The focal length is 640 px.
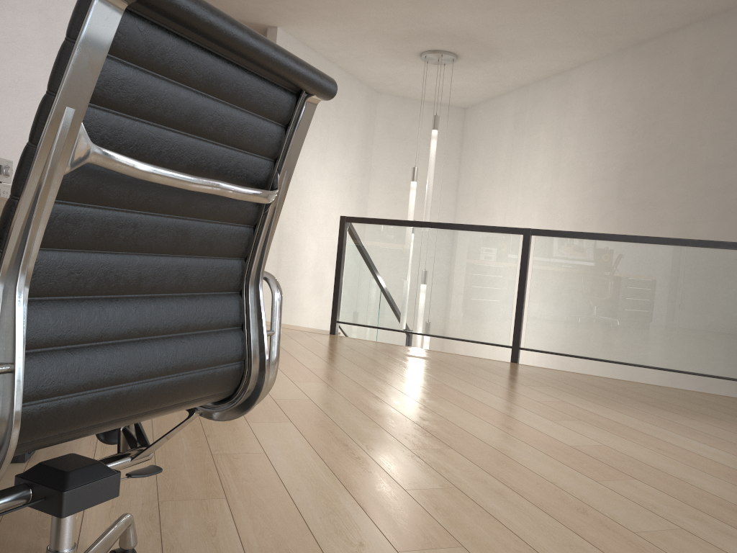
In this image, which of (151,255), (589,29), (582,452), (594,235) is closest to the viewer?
(151,255)

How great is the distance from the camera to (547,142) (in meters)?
6.58

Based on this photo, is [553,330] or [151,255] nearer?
[151,255]

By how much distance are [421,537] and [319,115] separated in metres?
5.60

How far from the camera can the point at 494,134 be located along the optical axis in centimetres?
759

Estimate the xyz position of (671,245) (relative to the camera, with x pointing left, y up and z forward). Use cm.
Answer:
(-204, 21, 429)

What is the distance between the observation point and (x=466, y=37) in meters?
5.69

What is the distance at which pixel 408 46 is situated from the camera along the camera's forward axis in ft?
19.9

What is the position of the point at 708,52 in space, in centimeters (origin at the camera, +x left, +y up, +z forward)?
(-254, 167, 476)

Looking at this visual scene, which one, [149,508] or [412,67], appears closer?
[149,508]

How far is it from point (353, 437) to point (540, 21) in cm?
407

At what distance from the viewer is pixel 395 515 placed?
69.3 inches

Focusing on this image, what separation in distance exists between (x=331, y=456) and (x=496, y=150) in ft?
19.4

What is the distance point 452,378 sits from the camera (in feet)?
12.8

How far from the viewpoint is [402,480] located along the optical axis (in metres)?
2.04

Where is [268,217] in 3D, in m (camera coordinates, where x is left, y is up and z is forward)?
(0.17, 0.10, 1.06)

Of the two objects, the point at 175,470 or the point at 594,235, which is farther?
the point at 594,235

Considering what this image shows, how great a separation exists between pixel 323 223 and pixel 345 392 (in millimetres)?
3942

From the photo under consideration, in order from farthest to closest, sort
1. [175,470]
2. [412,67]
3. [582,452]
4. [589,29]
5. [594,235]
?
[412,67]
[589,29]
[594,235]
[582,452]
[175,470]

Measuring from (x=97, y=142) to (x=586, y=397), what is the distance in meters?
3.43

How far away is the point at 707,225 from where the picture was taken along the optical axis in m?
4.65

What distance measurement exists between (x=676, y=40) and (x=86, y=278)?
5429mm

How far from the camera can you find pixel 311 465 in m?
2.10
